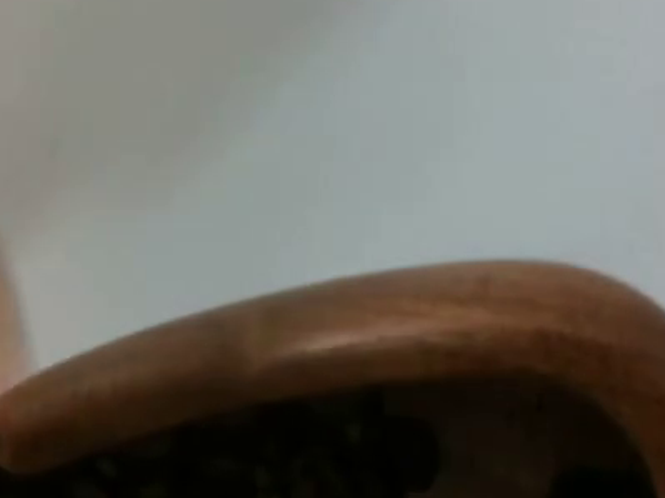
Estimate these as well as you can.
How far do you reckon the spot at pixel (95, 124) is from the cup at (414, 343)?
9.9 inches.
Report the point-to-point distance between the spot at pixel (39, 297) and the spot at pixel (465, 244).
6.5 inches.
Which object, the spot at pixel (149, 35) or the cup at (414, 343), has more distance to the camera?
The spot at pixel (149, 35).
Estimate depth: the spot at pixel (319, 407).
4.3 inches.
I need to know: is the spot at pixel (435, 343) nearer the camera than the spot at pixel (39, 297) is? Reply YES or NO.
YES.
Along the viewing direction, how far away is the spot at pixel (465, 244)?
15.7 inches.
